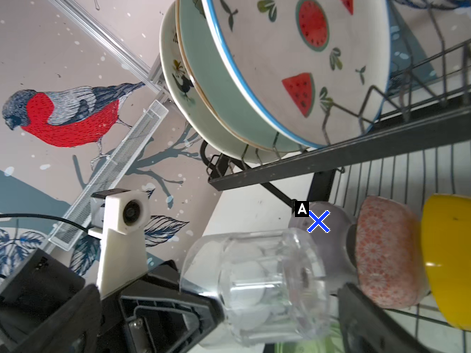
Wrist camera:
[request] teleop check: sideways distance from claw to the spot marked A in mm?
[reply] right 127 mm
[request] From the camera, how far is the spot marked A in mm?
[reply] about 299 mm
